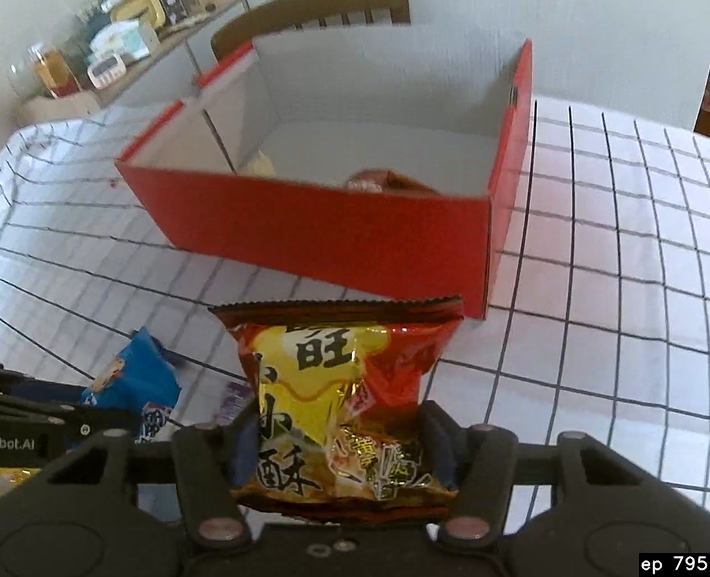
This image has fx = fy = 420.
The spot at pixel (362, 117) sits 41.2 cm from the camera.
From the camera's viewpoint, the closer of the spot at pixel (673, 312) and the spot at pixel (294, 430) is the spot at pixel (294, 430).
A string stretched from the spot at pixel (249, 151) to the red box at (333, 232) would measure 24.0 cm.
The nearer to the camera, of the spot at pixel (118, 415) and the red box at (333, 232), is the spot at pixel (118, 415).
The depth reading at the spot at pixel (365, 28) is 32.8 cm.
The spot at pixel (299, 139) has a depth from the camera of 42.2 cm.
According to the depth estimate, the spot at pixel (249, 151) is 42.4 cm from the camera.
